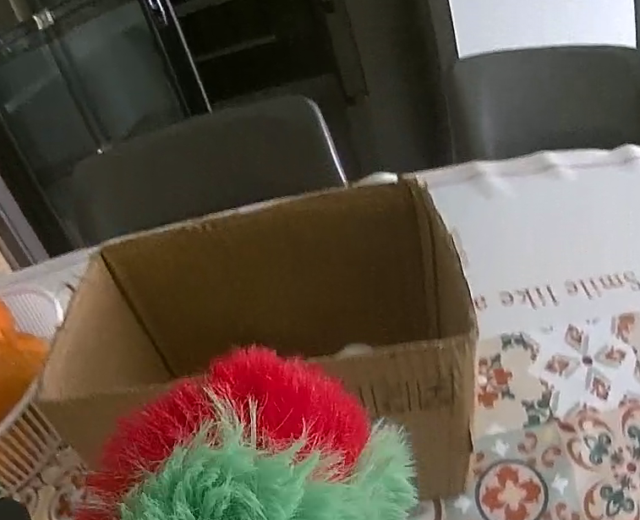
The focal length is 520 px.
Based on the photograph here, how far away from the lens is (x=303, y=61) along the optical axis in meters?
3.10

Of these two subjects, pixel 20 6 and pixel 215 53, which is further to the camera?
pixel 215 53

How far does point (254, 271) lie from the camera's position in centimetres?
36.8

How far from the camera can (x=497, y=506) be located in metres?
0.29

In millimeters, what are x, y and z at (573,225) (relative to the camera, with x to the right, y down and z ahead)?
(267, -47, 506)

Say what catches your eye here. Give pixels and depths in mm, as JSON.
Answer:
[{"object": "box", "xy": [284, 322], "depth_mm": 395}]

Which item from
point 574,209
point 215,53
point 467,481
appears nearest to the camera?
point 467,481

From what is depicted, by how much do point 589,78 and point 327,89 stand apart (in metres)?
2.40

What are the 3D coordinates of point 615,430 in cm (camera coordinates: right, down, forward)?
(21.4, 10.9, 31.4)

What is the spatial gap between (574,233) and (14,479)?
58.3cm

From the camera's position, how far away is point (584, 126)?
674 mm

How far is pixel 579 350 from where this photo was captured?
0.38m

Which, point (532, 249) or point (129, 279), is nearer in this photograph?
point (129, 279)

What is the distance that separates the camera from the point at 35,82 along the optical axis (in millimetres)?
1398

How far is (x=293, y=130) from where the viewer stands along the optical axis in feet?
2.12

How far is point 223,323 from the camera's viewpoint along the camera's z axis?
39.6 cm

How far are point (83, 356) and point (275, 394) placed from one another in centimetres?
24.5

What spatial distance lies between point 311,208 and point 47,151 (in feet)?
5.00
